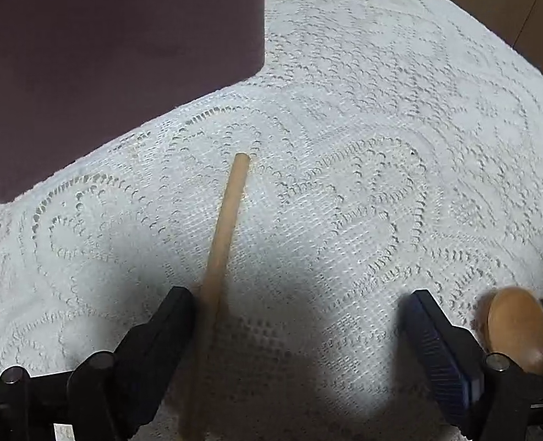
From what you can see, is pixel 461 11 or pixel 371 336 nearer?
pixel 371 336

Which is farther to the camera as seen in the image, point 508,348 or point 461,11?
point 461,11

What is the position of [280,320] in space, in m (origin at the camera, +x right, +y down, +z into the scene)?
(0.003, 0.035, 0.116)

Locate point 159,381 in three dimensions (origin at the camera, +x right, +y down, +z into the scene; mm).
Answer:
(-32, 45, 83)

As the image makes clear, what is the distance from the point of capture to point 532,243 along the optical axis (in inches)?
4.76

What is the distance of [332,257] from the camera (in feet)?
0.411

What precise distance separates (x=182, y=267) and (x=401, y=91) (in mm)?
140

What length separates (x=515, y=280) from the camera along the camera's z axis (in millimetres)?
115

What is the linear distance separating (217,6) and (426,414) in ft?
0.594

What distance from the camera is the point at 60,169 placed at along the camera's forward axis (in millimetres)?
148

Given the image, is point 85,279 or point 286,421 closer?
point 286,421

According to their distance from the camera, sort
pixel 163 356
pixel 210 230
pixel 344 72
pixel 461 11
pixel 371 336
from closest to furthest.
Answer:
pixel 163 356 → pixel 371 336 → pixel 210 230 → pixel 344 72 → pixel 461 11

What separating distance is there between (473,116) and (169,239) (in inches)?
6.45

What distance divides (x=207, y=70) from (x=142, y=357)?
0.423 feet

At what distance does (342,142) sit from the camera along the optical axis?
5.82 inches

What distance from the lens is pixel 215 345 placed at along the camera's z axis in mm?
114

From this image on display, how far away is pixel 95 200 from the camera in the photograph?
140 millimetres

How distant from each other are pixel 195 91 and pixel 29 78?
0.272 feet

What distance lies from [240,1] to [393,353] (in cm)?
15.6

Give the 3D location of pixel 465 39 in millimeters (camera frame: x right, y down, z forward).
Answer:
(134, -126, 183)

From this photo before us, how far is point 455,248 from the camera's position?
0.124 meters

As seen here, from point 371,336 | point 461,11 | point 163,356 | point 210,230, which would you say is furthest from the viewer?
point 461,11

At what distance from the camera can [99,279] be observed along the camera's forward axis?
0.125 m
